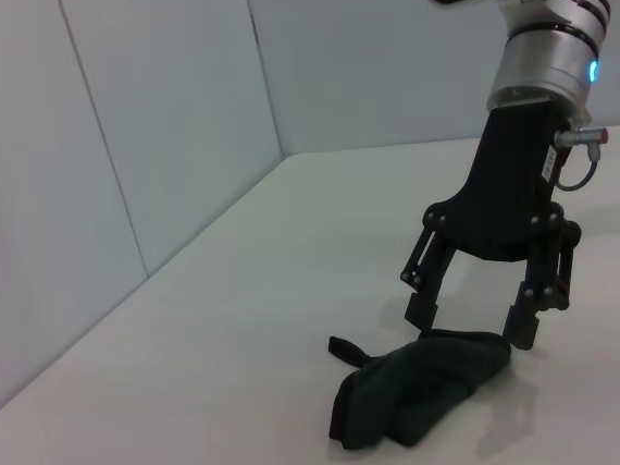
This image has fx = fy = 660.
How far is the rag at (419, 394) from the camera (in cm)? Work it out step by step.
Actual span ≈ 6.0 cm
Endpoints: (417, 339), (422, 438)
Apparent span = √((422 - 417)² + (438 - 339)²) = 99 px
Distance = focal length × actual span / apparent span = 660 × 6.0 / 99 = 40.0 cm
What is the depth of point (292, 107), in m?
1.009
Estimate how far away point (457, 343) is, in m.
0.433
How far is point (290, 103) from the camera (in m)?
1.005
